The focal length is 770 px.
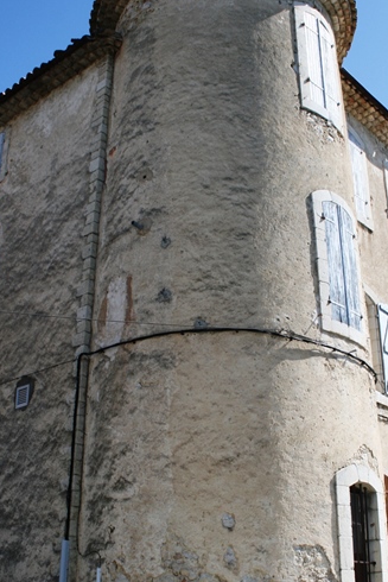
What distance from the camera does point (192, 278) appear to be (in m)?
9.91

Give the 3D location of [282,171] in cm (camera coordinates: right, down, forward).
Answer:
(123, -164, 1069)

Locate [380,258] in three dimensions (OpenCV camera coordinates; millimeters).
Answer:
(3440, -601, 14112)

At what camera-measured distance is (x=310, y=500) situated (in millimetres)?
8793

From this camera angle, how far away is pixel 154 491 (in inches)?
347

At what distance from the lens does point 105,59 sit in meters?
13.0

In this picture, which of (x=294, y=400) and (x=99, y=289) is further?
(x=99, y=289)

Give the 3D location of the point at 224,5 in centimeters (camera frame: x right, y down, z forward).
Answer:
(46, -422, 1173)

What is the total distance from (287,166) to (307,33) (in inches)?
102

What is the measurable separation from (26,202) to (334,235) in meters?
5.66

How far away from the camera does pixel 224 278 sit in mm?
9840

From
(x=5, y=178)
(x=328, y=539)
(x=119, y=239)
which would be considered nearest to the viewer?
(x=328, y=539)

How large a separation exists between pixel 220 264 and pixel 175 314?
2.88 feet

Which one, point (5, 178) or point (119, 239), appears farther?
point (5, 178)

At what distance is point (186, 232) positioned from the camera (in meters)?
10.2

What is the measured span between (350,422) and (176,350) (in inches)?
95.4

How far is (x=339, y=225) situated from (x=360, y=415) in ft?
9.27

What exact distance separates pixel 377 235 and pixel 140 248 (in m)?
5.66

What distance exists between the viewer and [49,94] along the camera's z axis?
46.9 feet

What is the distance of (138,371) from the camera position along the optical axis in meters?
9.67

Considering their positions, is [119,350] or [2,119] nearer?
[119,350]

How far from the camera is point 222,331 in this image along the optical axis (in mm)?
9475

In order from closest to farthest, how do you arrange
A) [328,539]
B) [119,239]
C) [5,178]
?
[328,539] < [119,239] < [5,178]
